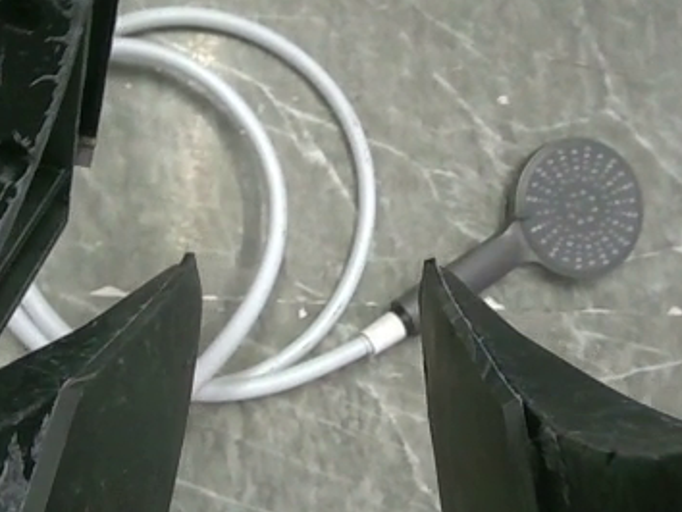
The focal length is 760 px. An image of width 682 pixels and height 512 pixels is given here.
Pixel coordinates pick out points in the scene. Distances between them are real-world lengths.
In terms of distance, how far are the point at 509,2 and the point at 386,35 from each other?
131 mm

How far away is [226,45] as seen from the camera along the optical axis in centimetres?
56.7

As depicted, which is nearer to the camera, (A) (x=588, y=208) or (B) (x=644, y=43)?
(A) (x=588, y=208)

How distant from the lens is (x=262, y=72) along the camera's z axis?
0.576 m

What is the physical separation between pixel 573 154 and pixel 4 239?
0.552m

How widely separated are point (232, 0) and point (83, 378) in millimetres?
528

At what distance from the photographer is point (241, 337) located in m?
0.544

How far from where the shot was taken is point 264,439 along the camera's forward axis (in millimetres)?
555

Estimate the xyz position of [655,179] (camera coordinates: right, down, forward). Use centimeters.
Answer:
(29.5, -7.2, 70.6)

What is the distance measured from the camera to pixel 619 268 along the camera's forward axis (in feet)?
2.235

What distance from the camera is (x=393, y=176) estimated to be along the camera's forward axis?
1.999ft

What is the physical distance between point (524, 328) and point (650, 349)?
13.3 cm

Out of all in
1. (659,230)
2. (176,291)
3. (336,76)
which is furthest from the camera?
(659,230)

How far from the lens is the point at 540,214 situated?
2.049 ft

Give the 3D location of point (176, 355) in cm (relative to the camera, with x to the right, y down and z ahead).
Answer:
(-2.8, 1.7, 13.0)

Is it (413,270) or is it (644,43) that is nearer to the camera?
(413,270)

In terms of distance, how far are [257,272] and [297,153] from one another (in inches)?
3.88

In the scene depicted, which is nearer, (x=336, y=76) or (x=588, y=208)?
(x=336, y=76)

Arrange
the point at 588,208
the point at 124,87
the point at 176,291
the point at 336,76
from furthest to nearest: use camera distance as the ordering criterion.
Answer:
the point at 588,208 > the point at 336,76 > the point at 124,87 > the point at 176,291

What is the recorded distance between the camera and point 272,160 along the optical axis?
565 millimetres

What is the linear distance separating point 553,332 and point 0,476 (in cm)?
62.3

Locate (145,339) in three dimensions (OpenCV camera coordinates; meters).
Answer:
(-0.028, 0.012, 0.110)

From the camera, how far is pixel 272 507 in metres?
0.553
